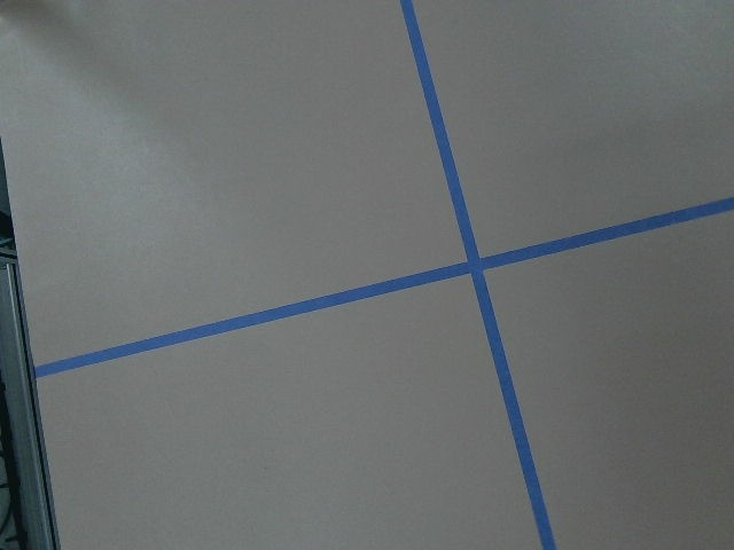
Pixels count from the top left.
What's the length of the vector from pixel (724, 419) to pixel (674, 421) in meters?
roughly 0.037 m

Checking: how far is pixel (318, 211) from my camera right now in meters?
roughly 0.459 m

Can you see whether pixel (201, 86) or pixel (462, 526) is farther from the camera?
pixel (201, 86)

